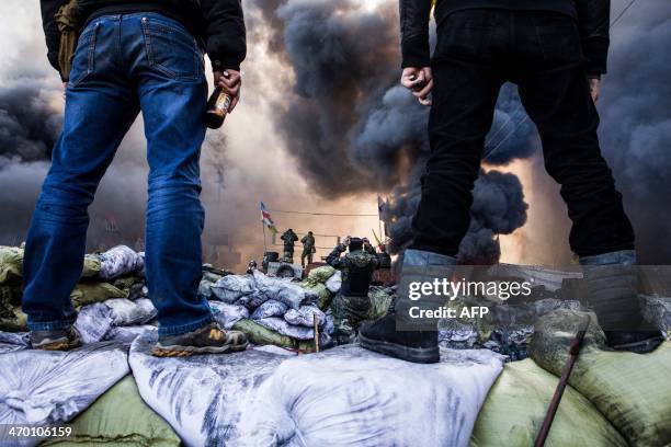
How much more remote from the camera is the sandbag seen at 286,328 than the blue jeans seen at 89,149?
6.6ft.
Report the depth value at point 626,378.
4.3ft.
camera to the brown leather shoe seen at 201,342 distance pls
4.9ft.
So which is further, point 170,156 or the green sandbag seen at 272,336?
The green sandbag seen at 272,336.
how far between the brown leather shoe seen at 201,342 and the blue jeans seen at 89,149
2.4ft.
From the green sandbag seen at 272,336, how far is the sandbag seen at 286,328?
0.4ft.
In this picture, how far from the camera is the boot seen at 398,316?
4.6ft.
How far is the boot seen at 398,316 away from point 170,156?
2.8ft.
